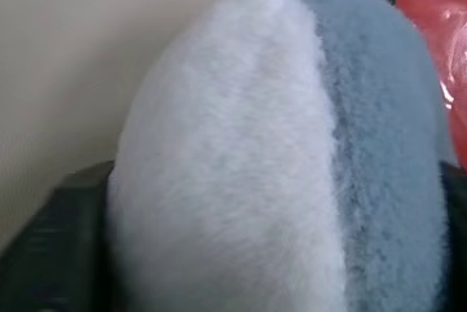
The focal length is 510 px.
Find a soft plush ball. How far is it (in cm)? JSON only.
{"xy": [278, 209], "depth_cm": 6.3}
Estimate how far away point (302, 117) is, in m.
0.07
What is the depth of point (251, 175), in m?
0.07
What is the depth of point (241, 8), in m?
0.08
